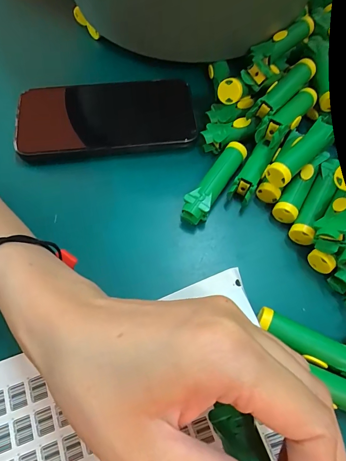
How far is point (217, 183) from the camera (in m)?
0.26
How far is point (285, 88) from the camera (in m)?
0.27
